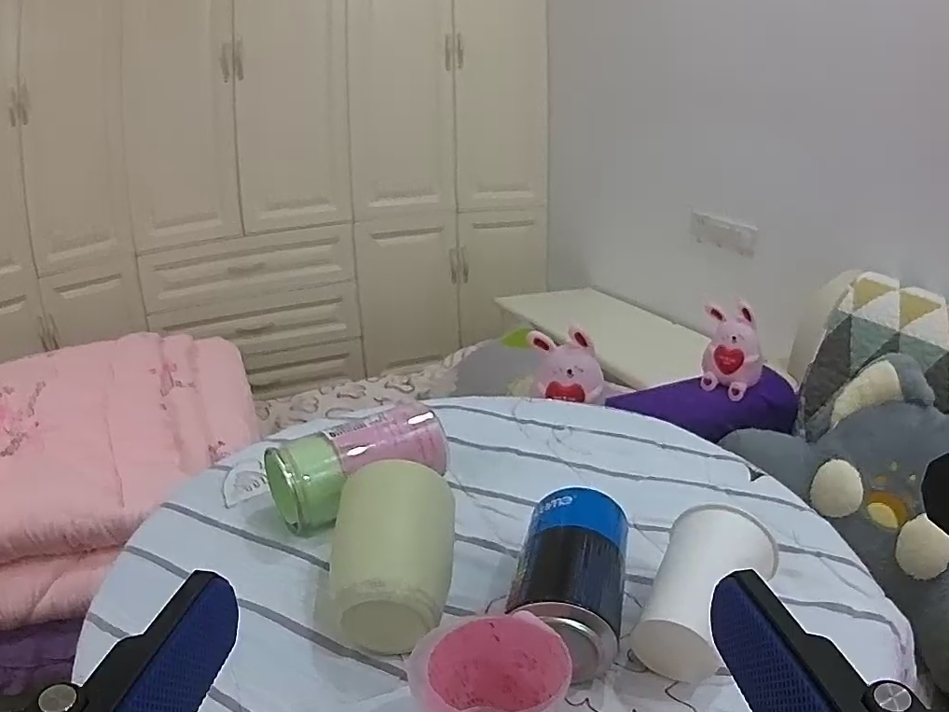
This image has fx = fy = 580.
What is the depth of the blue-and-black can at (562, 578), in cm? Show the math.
Real size ~ 6.0 cm
Edge pixels: (516, 565), (624, 597)
Apparent size = sqrt((624 - 516)**2 + (597 - 565)**2) = 113 px
Depth = focal length * real size / apparent size = 580 * 6.0 / 113 = 30.8 cm
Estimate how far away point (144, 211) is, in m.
1.607
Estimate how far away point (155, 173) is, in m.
1.572
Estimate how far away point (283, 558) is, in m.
0.375
